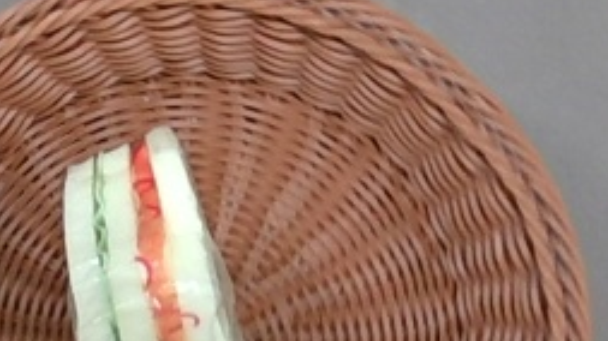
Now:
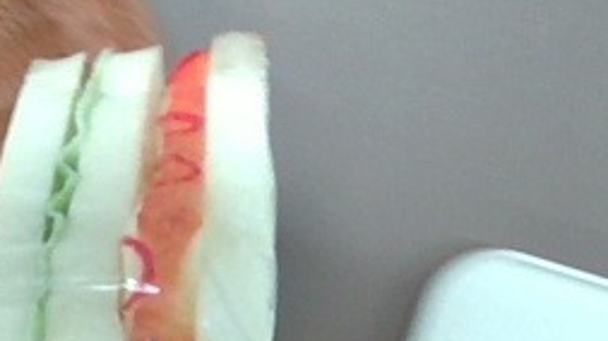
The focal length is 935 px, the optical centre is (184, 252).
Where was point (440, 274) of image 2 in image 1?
out of view
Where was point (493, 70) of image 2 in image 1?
out of view
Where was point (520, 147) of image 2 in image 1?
out of view
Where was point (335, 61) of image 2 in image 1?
out of view
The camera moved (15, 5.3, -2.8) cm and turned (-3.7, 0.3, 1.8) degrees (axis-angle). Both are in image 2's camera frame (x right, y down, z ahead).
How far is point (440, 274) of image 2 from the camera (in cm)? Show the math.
In image 1: out of view, so can't triangulate
Estimated depth ≈ 43.4 cm
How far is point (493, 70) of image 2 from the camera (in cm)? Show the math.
In image 1: out of view, so can't triangulate
Estimated depth ≈ 41.8 cm
